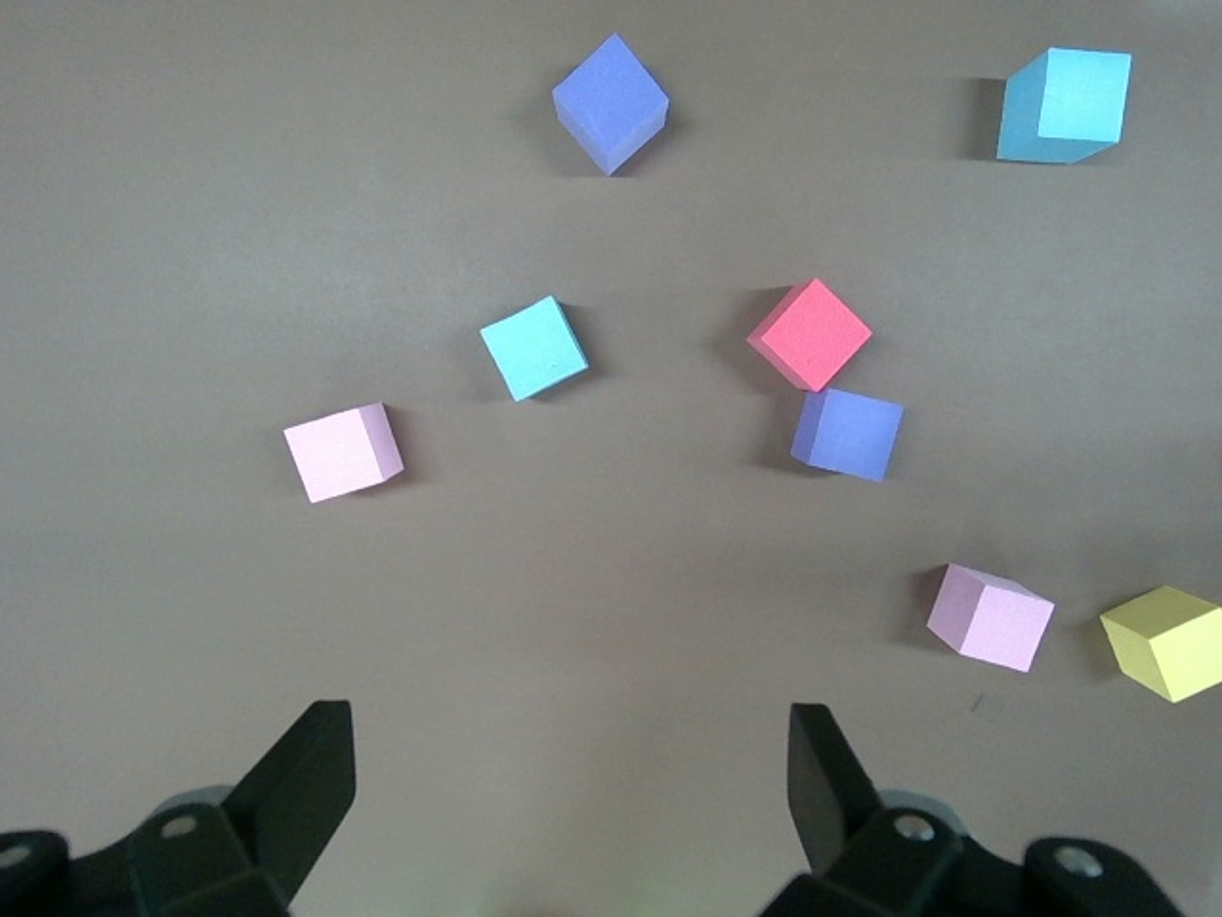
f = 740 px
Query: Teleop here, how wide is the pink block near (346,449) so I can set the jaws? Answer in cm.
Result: My estimate is 7.5 cm.
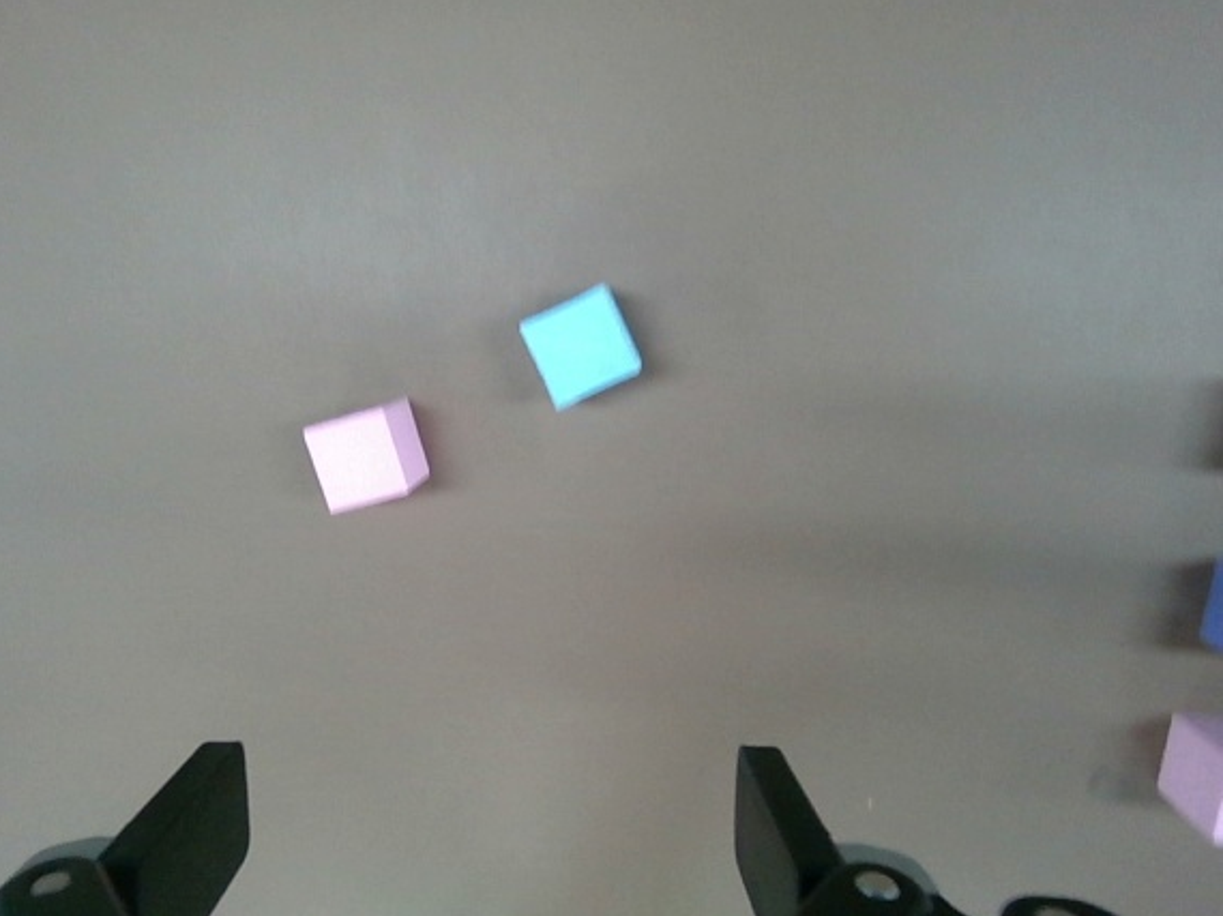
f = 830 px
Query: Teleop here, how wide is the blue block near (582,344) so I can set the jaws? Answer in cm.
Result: My estimate is 6.2 cm.
